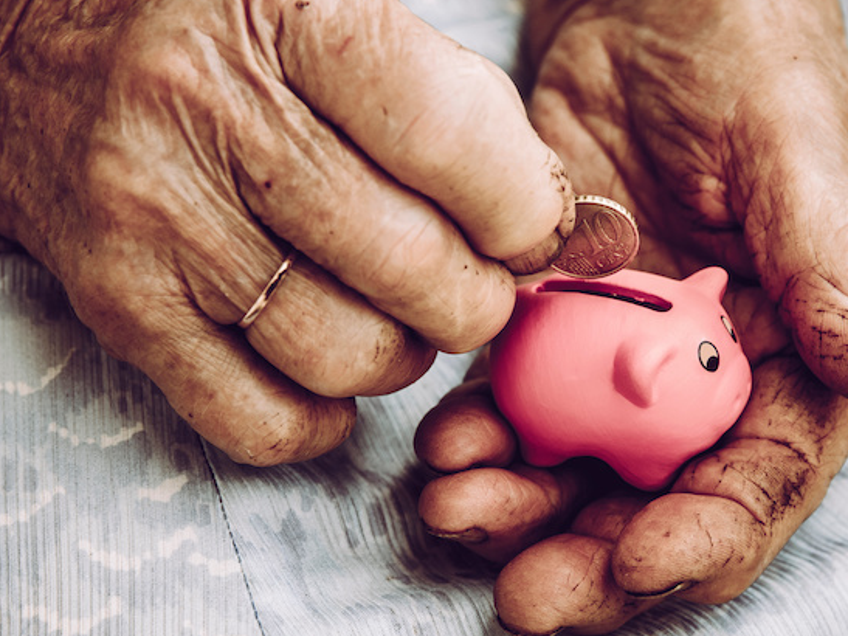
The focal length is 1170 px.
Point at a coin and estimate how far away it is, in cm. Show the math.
Pixel: (599, 239)
Opposite edges: (572, 275), (622, 205)
Apparent size = √((622 − 572)² + (275 − 205)²) = 86 px
Actual size ≈ 1.8 cm
Distance from the camera = focal length × actual size ÷ apparent size = 1170 × 1.8 ÷ 86 = 24.5 cm
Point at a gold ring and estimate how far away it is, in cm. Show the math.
Pixel: (267, 292)
Opposite edges: (242, 328), (295, 252)
Apparent size = √((295 − 242)² + (328 − 252)²) = 93 px
Actual size ≈ 1.8 cm
Distance from the camera = focal length × actual size ÷ apparent size = 1170 × 1.8 ÷ 93 = 22.6 cm
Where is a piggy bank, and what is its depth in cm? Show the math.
Pixel: (620, 369)
Opposite edges: (493, 376), (748, 366)
Apparent size = √((748 − 493)² + (376 − 366)²) = 255 px
Actual size ≈ 5.2 cm
Distance from the camera = focal length × actual size ÷ apparent size = 1170 × 5.2 ÷ 255 = 23.9 cm
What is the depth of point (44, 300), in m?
0.262
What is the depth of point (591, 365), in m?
0.238
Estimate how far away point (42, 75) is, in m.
0.244
